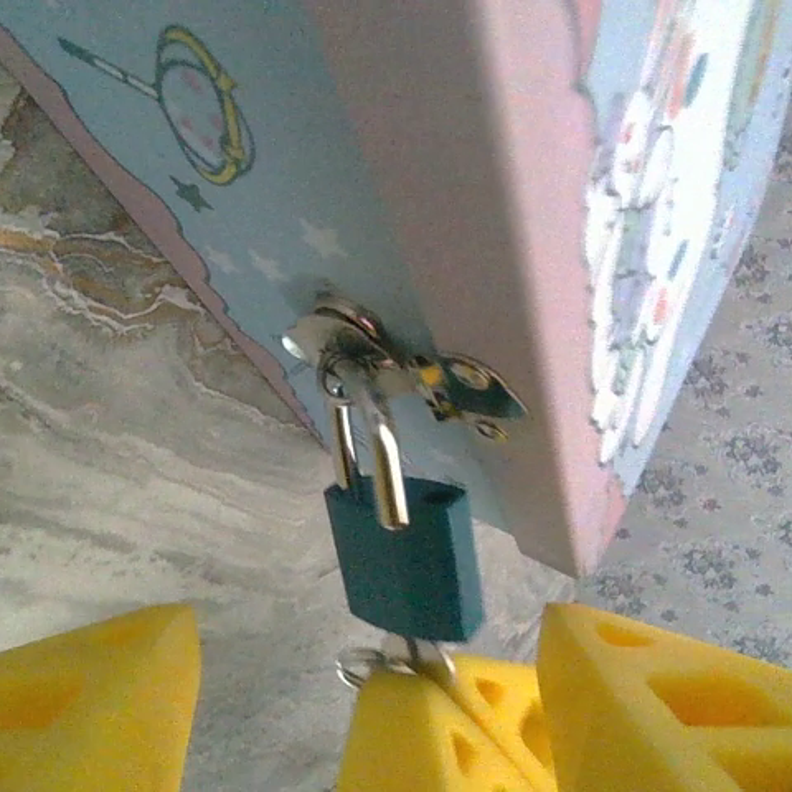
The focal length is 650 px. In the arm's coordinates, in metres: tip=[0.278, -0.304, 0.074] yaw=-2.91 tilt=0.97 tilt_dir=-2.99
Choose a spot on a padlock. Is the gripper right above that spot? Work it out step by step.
Padlock: at (403, 535)
Where the gripper would land: (109, 496)
Error right in the image ≈ 0.014 m
Error up in the image ≈ 0.009 m (measured in the arm's xy plane; from this camera angle, the point appears below the landing spot)
Image right, in the arm's axes = (cos(yaw), sin(yaw)) = (cos(-2.91), sin(-2.91)) = (-0.973, -0.230)
Image up, in the arm's axes = (-sin(yaw), cos(yaw)) = (0.230, -0.973)
Move = error right * image right + error up * image up = 0.014 * (-0.973, -0.230) + 0.009 * (0.230, -0.973) = (-0.012, -0.012) m
New position = tip + move = (0.278, -0.304) + (-0.012, -0.012) = (0.266, -0.316) m
Length of the move = sqrt((-0.012)^2 + (-0.012)^2) = 0.017 m
Lined up (within 0.02 m)? 0.017 < 0.02, so yes
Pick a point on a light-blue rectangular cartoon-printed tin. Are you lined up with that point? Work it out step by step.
Light-blue rectangular cartoon-printed tin: at (560, 149)
Where the gripper would land: (109, 496)
Error right in the image ≈ 0.007 m
Error up in the image ≈ 0.067 m
Image right, in the arm's axes = (cos(yaw), sin(yaw)) = (cos(-2.91), sin(-2.91)) = (-0.973, -0.230)
Image up, in the arm's axes = (-sin(yaw), cos(yaw)) = (0.230, -0.973)
Move = error right * image right + error up * image up = 0.007 * (-0.973, -0.230) + 0.067 * (0.230, -0.973) = (0.009, -0.067) m
New position = tip + move = (0.278, -0.304) + (0.009, -0.067) = (0.287, -0.371) m
Length of the move = sqrt(0.009^2 + (-0.067)^2) = 0.068 m
Lined up (within 0.02 m)? 0.068 >= 0.02, so no
